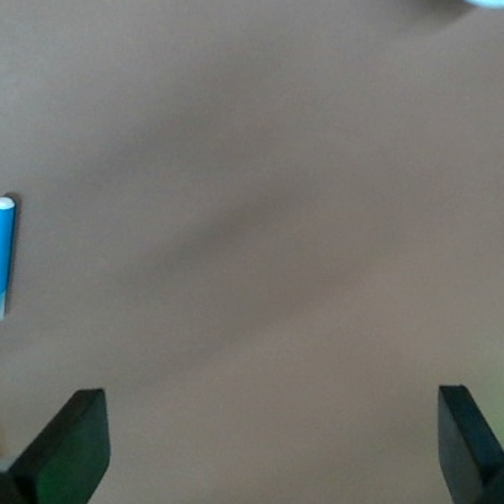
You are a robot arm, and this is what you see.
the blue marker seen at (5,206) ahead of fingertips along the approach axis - 0.319 meters
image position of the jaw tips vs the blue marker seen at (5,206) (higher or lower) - lower
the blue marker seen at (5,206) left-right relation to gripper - left
